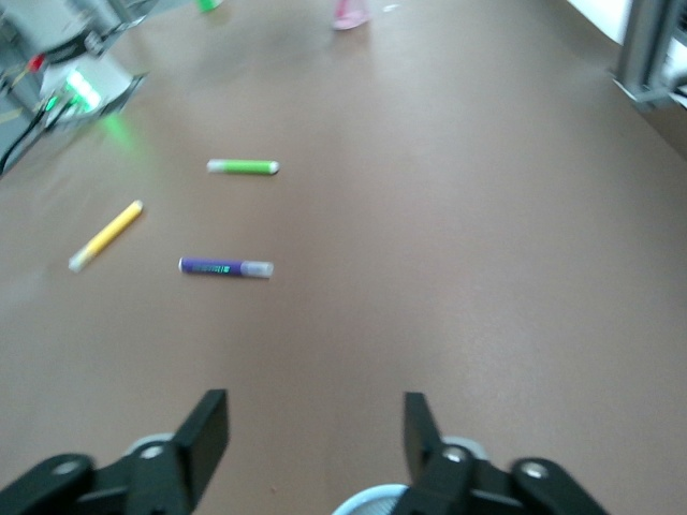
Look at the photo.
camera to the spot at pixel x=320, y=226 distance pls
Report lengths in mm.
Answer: 498 millimeters or so.
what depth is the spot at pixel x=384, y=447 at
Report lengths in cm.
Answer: About 31.5 centimeters.
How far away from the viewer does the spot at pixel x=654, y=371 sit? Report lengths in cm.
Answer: I'd estimate 29.5 centimeters.
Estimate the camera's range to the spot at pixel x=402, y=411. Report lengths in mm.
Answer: It's 329 millimeters away.
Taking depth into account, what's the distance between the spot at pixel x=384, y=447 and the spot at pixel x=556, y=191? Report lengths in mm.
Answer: Around 307 millimeters, point to point.
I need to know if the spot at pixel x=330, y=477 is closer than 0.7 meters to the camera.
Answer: yes
